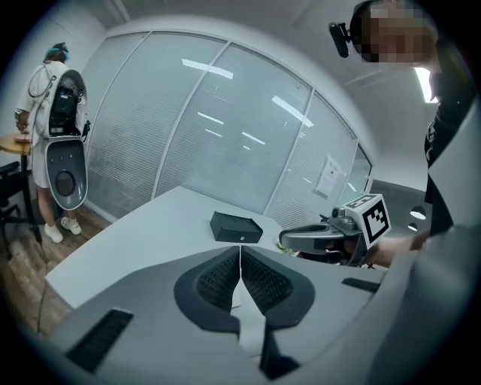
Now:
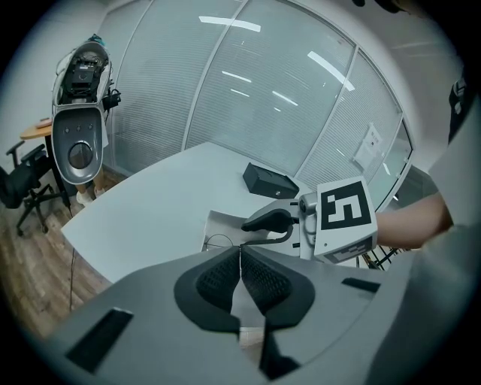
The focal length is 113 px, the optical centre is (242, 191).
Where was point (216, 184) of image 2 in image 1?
[183, 235]
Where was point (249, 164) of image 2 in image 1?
[215, 212]
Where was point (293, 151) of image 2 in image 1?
[259, 191]
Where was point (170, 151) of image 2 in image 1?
[141, 193]
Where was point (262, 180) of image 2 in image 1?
[226, 229]
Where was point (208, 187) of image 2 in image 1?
[175, 239]
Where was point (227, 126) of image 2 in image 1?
[197, 172]
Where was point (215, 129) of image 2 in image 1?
[185, 174]
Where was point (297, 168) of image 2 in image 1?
[265, 205]
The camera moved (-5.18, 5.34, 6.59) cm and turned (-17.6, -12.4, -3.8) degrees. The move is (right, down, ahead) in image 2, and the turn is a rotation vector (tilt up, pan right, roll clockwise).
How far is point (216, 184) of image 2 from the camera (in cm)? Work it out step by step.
Same point in image 1: (183, 235)
Lens distortion: too large to triangulate
Estimated depth ≈ 43.0 cm
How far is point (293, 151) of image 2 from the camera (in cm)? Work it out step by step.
Same point in image 1: (259, 191)
Lens distortion: small
With the camera's turn undone = (259, 191) rotated by (17.6, 12.4, 3.8) degrees = (288, 156)
Parallax in x = 288 − 293 = -5 px, too small to triangulate
Estimated depth ≈ 98.0 cm
